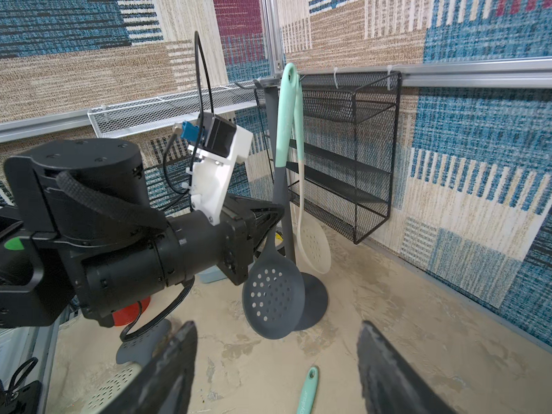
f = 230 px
My fingers need to get to the teal handle located at column 308, row 391. Left or right, up or down, forward or back, by how much each (inches)? Tell me briefly.
=> 1.8 inches right, 12.4 inches down and 5.5 inches forward.
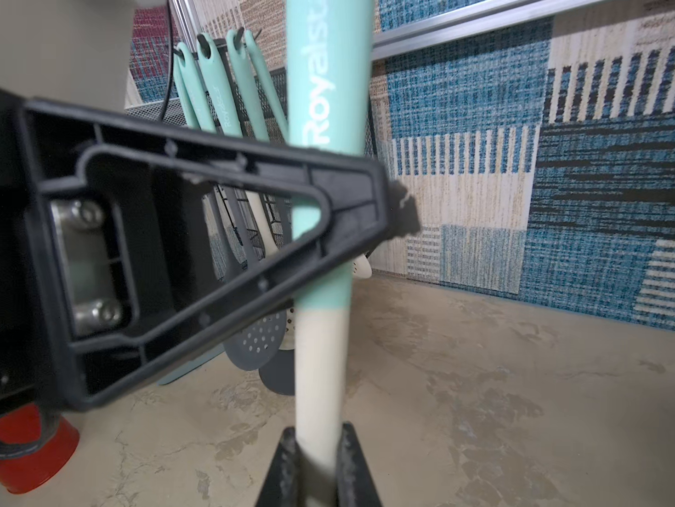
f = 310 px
My fingers need to get to the teal handle located at column 254, row 52. Left or right, up or down, forward or back, by how much each (inches)? Tell me briefly.
=> 2.5 inches left, 5.3 inches up and 12.0 inches forward.
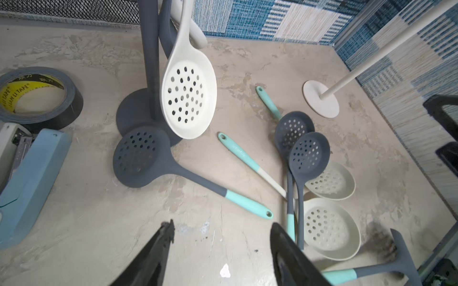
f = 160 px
My fingers need to get to the tape roll. Left or right, up or down, forward or back, by how much each (inches)? Tell me briefly.
=> 11.6 inches left, 2.2 inches up and 9.0 inches forward.
